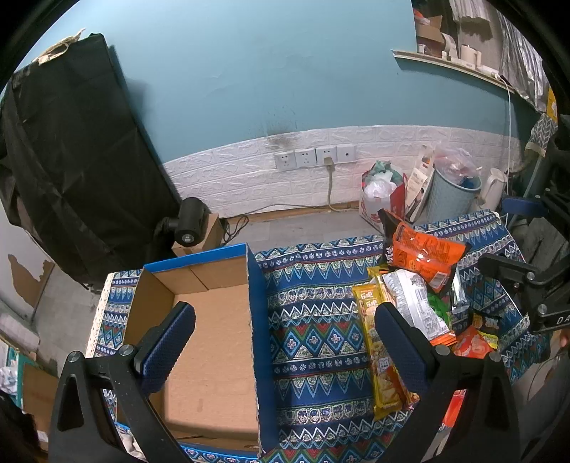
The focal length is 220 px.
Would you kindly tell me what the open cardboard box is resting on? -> The open cardboard box is on the patterned cloth.
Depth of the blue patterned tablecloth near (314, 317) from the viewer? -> ~34 centimeters
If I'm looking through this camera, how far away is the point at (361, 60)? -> ~52 centimeters
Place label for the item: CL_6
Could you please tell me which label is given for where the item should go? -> The item should go to CL_6.
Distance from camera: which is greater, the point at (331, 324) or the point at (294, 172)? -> the point at (294, 172)
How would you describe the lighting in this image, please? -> Bright and fairly even.
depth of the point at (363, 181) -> ~77 centimeters
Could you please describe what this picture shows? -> A robot's black arms reach over a table with a patterned cloth, an open cardboard box and a group of colourful packets, in a room with a blue and white wall.
